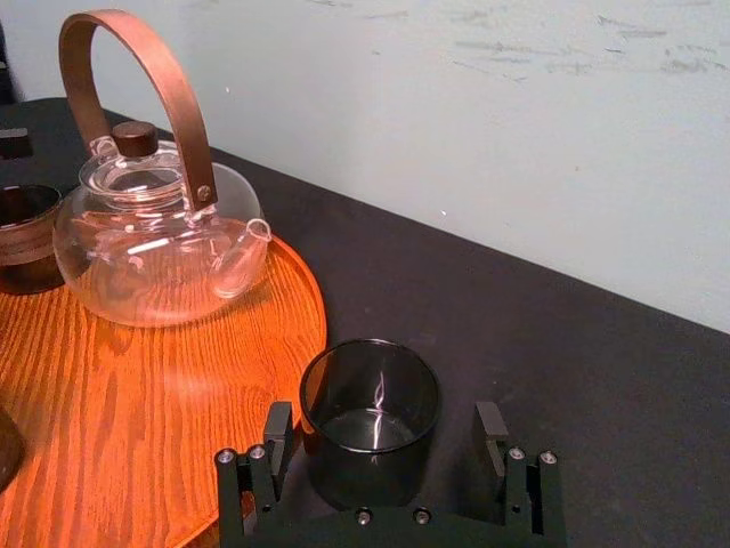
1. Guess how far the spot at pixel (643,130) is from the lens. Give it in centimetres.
Roughly 30.5 cm
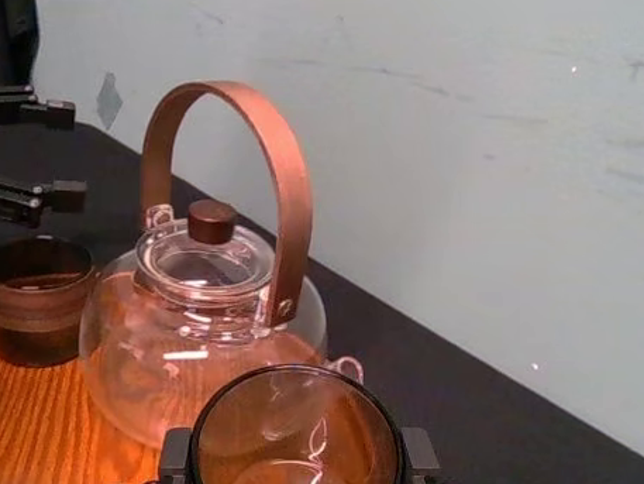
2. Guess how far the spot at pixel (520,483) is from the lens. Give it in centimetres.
Roughly 32.4 cm
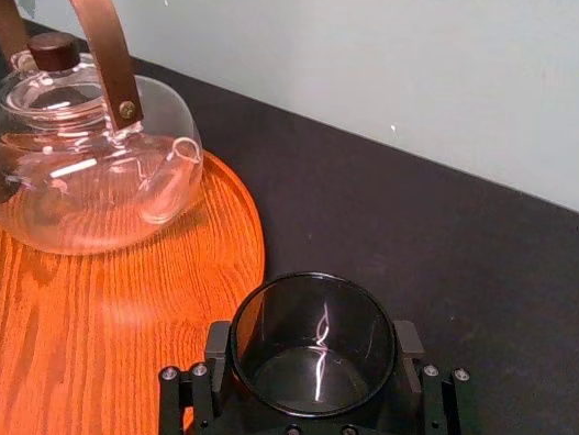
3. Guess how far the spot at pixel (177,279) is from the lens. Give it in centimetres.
Roughly 27.0 cm
